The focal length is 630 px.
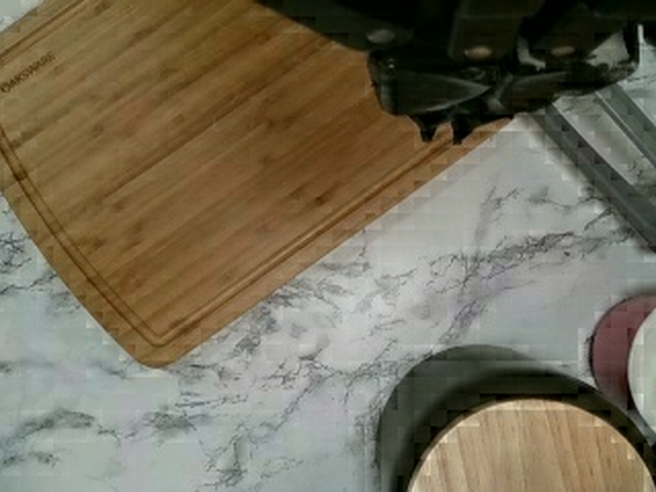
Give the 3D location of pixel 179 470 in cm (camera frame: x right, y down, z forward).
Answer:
(-11.8, 17.8, 50.6)

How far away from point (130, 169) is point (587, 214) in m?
0.37

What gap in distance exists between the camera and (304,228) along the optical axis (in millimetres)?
498

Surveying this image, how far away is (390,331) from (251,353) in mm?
114

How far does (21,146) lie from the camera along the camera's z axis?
506 millimetres

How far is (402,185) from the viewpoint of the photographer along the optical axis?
1.627 feet

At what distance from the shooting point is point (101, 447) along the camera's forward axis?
50.7 cm

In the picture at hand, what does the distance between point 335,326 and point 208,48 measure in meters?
0.25

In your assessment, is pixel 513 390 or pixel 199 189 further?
pixel 199 189

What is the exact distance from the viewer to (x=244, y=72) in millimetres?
506

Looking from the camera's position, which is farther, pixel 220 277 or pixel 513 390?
pixel 220 277

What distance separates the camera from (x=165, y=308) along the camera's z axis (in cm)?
49.7

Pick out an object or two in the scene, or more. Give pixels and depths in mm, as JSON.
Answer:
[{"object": "door handle", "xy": [646, 185], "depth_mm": 513}]

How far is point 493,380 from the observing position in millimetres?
369

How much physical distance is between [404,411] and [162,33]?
347mm

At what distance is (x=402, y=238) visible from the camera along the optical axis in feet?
1.69

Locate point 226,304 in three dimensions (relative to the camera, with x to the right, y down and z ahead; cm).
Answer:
(-8.0, 4.6, 49.7)
